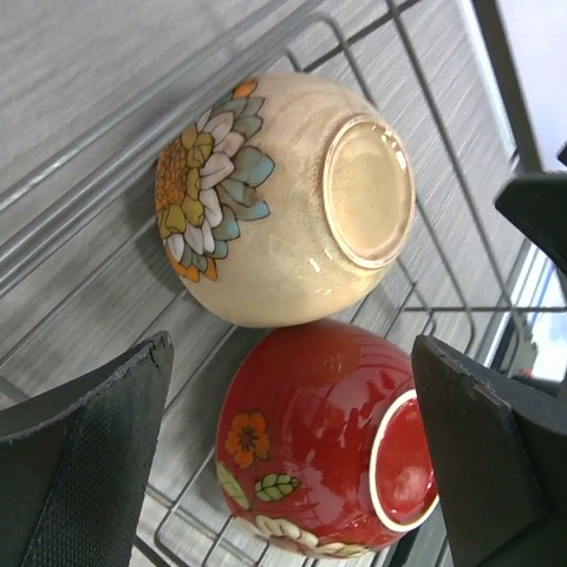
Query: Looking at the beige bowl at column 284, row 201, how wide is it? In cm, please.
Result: 9.9cm
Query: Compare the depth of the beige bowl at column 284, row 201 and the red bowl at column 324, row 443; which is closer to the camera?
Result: The beige bowl
